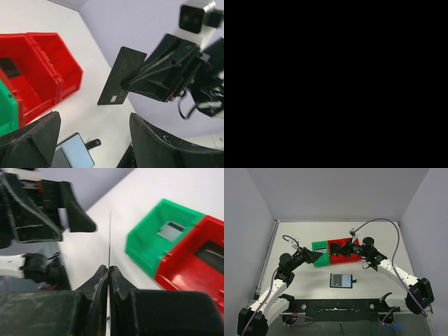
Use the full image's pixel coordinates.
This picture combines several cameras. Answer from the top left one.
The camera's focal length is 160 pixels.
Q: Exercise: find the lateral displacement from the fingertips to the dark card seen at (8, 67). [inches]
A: 8.3 inches to the left
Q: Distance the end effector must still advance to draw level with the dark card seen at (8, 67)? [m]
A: 0.198 metres
